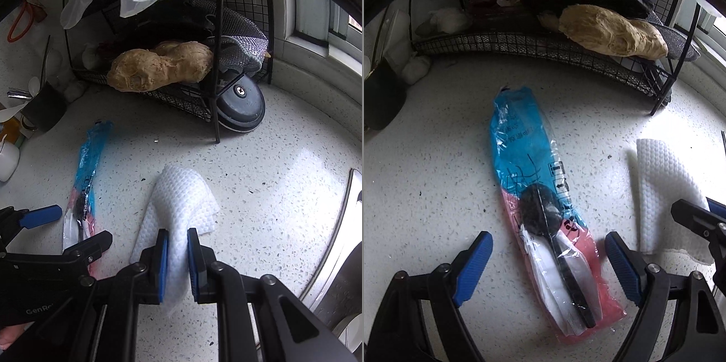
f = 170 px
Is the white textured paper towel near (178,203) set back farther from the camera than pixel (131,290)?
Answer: yep
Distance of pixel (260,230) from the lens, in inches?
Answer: 4.8
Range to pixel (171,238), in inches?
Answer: 4.2
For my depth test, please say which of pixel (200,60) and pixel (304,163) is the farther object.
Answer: pixel (304,163)
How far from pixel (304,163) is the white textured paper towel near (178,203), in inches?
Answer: 5.2
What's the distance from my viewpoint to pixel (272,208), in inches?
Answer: 5.0
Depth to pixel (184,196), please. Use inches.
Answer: 4.7
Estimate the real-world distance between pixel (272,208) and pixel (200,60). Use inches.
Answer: 5.2
